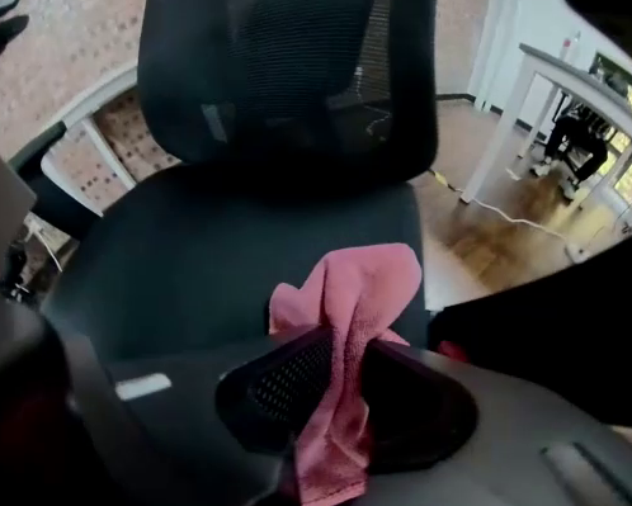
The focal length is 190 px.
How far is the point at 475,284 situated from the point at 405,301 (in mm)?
720

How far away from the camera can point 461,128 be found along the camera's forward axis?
1184 mm

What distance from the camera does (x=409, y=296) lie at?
105 mm

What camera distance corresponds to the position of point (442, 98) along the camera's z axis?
62.59 inches

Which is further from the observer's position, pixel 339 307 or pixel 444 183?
pixel 444 183

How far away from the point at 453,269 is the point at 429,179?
549 mm

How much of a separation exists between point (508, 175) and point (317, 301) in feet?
5.075

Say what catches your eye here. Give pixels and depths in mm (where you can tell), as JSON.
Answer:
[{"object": "seat", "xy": [208, 244]}, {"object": "cloth", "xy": [345, 322], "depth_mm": 108}]

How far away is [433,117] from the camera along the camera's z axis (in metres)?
0.145

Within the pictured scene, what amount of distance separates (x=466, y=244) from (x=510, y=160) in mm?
1113

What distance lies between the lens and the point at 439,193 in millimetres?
818

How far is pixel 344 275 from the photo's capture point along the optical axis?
0.379ft

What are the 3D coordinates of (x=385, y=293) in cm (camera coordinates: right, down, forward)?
(4.0, 2.5, 10.7)

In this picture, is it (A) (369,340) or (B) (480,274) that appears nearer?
(A) (369,340)

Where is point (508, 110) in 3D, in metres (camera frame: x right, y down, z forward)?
(0.679, -0.512, 0.364)

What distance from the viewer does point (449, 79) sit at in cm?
139.8

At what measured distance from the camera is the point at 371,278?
0.367ft

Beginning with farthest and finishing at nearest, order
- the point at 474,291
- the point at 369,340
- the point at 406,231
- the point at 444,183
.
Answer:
the point at 444,183
the point at 474,291
the point at 406,231
the point at 369,340
